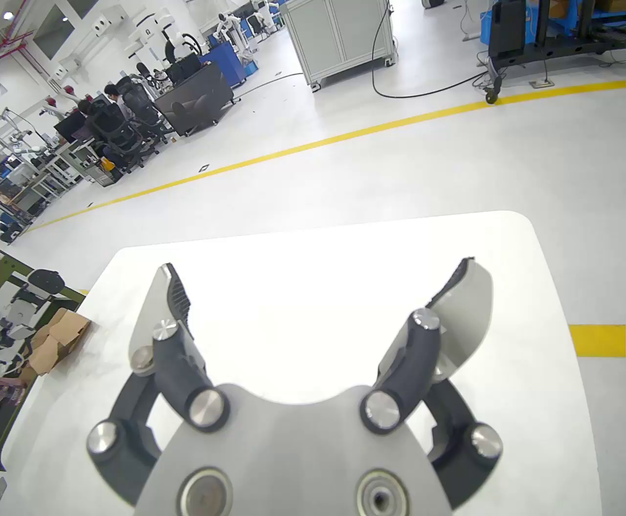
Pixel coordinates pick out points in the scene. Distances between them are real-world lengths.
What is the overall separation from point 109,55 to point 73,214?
345.2cm

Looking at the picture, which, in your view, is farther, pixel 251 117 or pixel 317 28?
pixel 251 117

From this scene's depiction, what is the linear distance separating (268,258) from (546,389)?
1.357 feet

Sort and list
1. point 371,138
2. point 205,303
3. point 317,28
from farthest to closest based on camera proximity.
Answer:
point 317,28 → point 371,138 → point 205,303

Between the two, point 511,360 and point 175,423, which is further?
point 175,423

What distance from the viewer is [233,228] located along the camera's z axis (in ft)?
5.104

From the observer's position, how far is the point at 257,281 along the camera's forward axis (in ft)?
1.413

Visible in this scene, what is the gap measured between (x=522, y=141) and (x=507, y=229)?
4.252 ft

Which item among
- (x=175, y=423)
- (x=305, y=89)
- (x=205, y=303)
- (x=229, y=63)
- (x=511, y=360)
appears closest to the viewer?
(x=511, y=360)

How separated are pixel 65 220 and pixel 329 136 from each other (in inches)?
159.81

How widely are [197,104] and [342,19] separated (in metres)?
1.885

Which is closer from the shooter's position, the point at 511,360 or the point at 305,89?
the point at 511,360

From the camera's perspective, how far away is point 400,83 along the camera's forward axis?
2005mm

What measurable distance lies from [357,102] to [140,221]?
2289 mm

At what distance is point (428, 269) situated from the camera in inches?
12.48

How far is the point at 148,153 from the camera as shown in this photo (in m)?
3.326

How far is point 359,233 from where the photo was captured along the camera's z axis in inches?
15.79

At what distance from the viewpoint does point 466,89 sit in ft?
5.194

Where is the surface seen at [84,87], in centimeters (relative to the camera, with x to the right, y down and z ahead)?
(-452.8, -331.5, 444.1)

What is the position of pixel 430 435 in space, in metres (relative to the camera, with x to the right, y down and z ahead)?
(0.125, 0.185, 0.215)

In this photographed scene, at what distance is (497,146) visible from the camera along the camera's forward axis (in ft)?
3.818

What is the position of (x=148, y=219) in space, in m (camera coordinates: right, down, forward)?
(-1.434, -0.256, 2.136)

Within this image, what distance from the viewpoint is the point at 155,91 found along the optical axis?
121.02 inches
